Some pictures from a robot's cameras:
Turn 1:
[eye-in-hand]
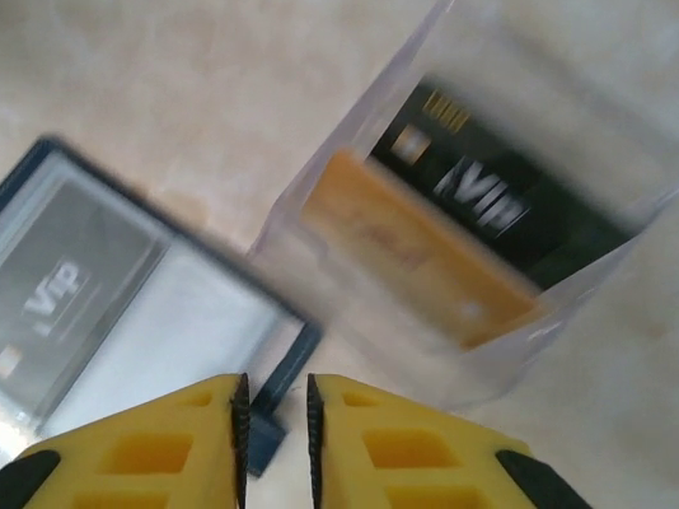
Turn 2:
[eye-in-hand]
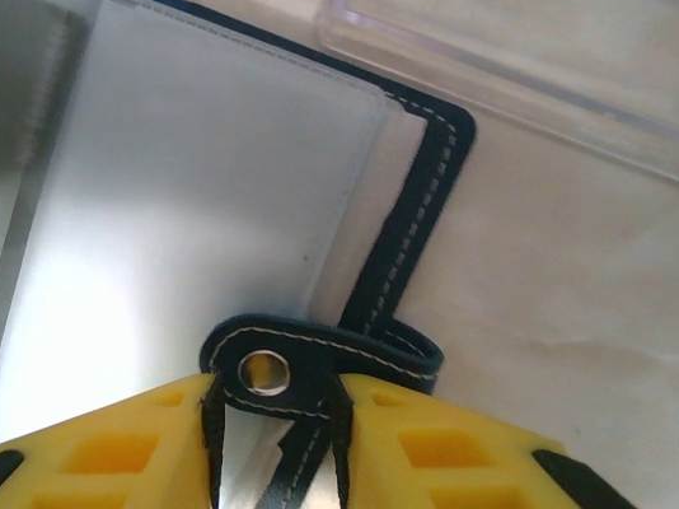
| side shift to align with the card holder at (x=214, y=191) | Left: 1.3 centimetres |
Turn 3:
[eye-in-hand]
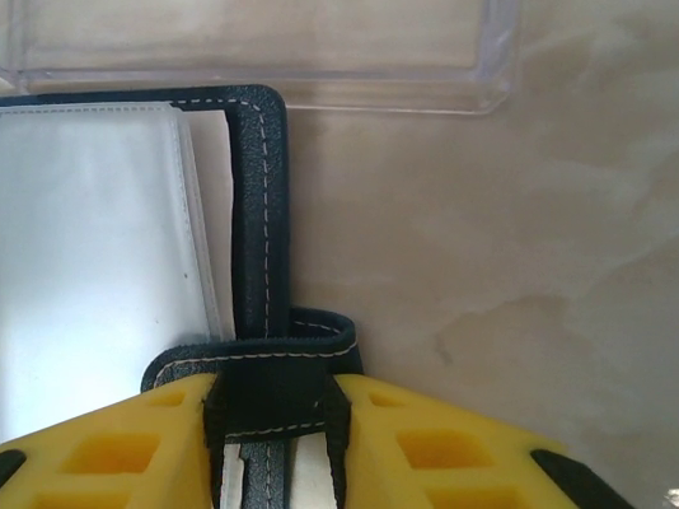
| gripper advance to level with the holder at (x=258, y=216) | 1.2 centimetres |
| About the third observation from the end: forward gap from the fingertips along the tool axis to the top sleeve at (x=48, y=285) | 10.7 centimetres |
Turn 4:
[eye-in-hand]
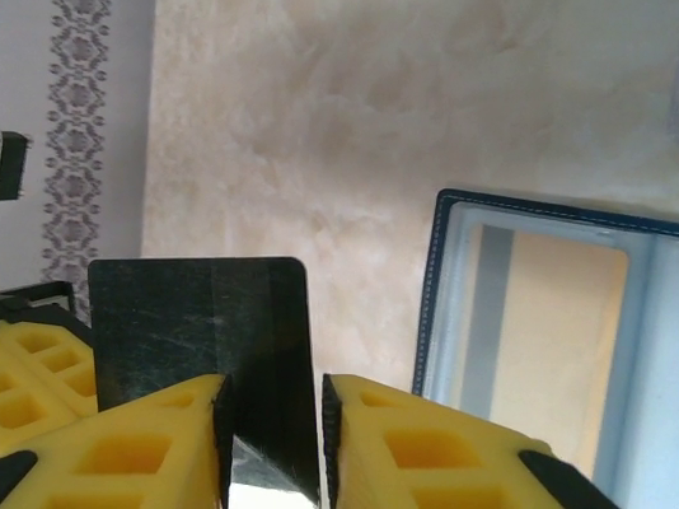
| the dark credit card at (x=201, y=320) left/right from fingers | Left: 1.5 centimetres |
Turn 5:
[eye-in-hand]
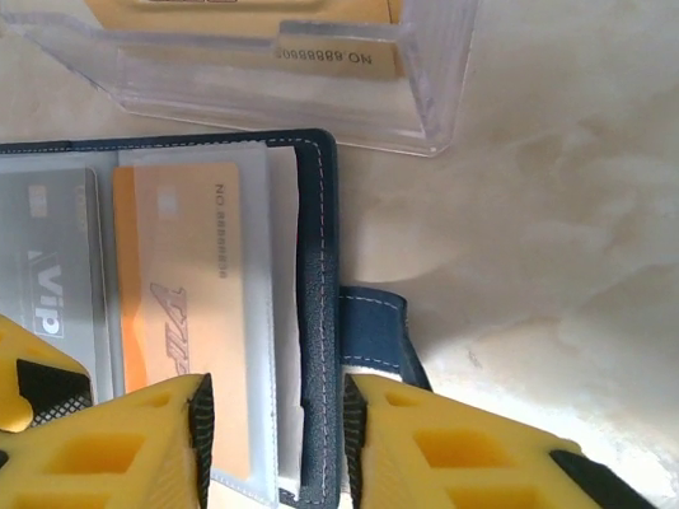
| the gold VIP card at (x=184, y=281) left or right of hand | Left |
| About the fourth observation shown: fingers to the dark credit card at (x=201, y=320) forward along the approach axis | 1.1 centimetres |
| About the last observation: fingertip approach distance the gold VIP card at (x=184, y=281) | 4.8 centimetres |
